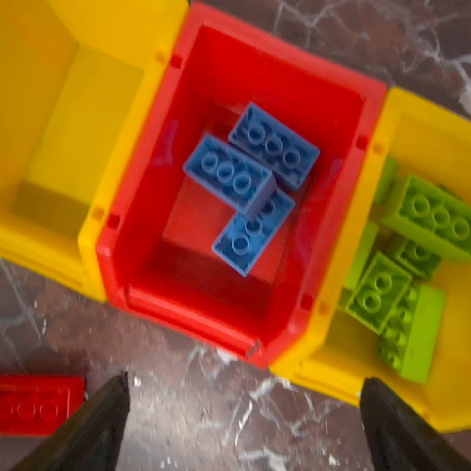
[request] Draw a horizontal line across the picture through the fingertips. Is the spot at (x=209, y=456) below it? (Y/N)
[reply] Y.
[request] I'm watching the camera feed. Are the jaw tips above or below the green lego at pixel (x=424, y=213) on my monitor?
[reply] The jaw tips appear below the green lego at pixel (x=424, y=213) in the image.
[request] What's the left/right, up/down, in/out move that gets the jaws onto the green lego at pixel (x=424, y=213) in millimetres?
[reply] Travel 127 millimetres to the right, 20 millimetres up and 105 millimetres forward.
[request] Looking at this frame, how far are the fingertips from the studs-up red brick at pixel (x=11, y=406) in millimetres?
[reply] 204 millimetres, roughly.
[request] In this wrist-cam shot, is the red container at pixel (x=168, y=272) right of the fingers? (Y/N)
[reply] N.
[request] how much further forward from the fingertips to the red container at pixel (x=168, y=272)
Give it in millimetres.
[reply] Approx. 120 millimetres.
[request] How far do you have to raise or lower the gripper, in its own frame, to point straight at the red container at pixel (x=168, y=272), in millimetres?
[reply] In the tool frame, the vertical correction needed to align with the red container at pixel (x=168, y=272) is 34 millimetres down.
